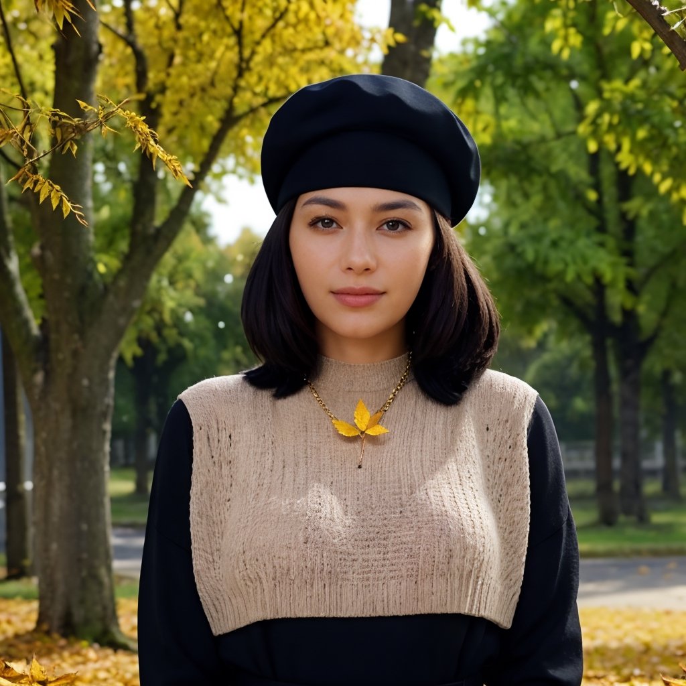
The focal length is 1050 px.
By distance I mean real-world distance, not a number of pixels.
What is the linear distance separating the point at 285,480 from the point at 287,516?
0.35 feet

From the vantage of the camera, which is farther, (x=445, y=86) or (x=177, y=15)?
(x=445, y=86)

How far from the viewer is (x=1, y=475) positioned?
114ft

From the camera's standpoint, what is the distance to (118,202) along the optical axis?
13.0 m

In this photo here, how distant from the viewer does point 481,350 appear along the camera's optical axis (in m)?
2.31

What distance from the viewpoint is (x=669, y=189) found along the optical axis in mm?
8812

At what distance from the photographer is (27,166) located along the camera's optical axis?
7.50ft

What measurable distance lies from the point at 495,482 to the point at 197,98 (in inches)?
249

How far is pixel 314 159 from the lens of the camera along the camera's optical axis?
7.18 ft

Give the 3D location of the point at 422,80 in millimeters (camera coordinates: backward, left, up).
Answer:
(-7824, -589, 1952)

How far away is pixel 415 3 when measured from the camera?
789cm

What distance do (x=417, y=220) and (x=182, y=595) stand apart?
0.91m

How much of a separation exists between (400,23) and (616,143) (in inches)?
73.8

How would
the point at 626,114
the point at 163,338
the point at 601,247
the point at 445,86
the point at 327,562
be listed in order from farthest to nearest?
the point at 163,338 > the point at 601,247 > the point at 445,86 > the point at 626,114 > the point at 327,562

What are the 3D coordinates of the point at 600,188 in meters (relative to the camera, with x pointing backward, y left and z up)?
(-17.16, -4.19, 2.51)

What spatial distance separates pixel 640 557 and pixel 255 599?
14.0 meters

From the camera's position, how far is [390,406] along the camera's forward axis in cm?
232

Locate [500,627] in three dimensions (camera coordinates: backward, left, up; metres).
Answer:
(-2.18, -0.33, -0.59)

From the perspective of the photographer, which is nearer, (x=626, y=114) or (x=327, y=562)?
(x=327, y=562)

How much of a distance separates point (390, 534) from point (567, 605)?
41 cm

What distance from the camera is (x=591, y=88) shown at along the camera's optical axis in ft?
53.0

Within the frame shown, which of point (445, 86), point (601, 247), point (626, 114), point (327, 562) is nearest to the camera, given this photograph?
point (327, 562)

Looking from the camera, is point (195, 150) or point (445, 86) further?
point (445, 86)
